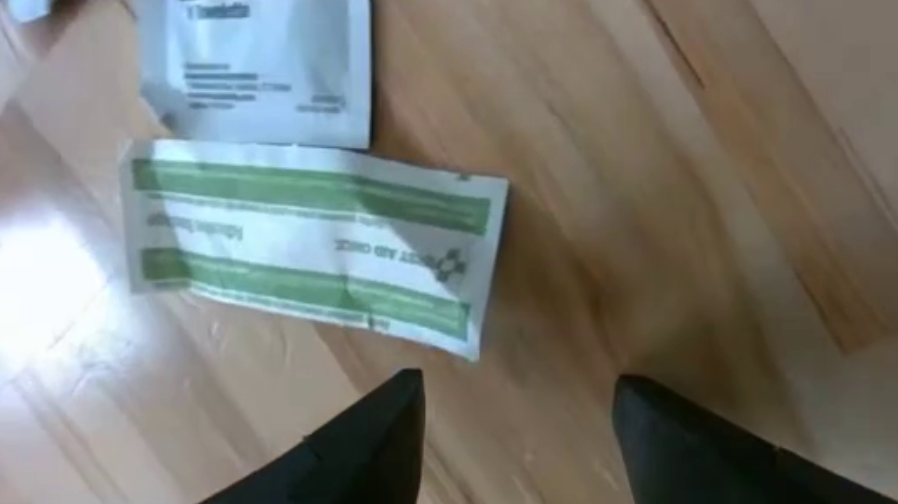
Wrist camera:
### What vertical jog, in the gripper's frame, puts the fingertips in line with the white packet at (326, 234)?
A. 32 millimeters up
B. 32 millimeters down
A. 32 millimeters up

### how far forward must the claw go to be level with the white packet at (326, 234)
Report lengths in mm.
7 millimeters

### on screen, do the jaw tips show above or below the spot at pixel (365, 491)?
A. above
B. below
A. above

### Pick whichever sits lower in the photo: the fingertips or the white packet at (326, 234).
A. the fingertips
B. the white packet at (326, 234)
A. the fingertips

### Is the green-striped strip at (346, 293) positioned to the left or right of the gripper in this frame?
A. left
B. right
A. left

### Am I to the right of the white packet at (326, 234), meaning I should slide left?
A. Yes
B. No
A. Yes

